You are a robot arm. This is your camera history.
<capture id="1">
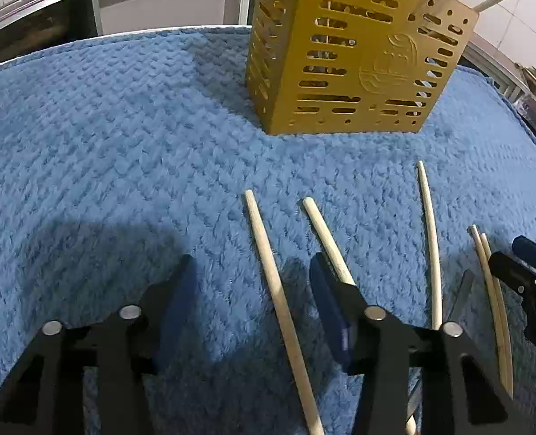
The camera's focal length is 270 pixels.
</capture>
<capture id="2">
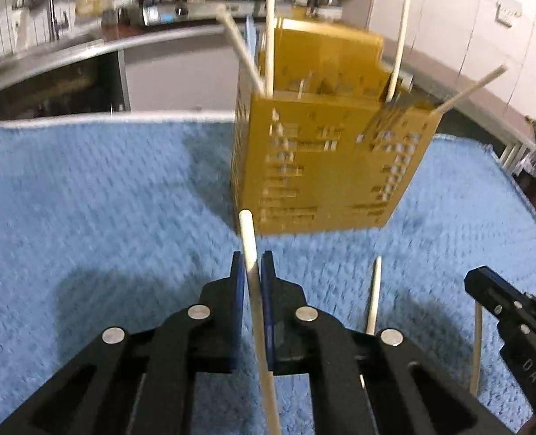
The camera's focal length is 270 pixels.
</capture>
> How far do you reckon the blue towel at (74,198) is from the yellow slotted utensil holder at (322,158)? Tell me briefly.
It's about 24.0 cm.
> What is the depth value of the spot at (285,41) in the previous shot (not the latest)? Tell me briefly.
12.6 cm, roughly.
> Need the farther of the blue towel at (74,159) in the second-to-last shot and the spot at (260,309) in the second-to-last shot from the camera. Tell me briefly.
Farther: the blue towel at (74,159) in the second-to-last shot
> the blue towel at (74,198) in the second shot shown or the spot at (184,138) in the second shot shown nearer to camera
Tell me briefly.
The blue towel at (74,198) in the second shot shown.
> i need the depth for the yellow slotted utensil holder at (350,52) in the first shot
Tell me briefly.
The depth is 13.6 cm.
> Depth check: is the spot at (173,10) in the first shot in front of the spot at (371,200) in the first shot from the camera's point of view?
no
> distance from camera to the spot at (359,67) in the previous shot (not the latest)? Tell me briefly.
Approximately 14.7 cm.
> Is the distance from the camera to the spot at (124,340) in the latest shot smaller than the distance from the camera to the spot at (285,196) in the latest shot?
yes
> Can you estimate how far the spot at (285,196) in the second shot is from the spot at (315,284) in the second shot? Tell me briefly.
Just about 7.4 cm.
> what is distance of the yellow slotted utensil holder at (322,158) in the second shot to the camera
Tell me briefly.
Looks like 18.4 cm.
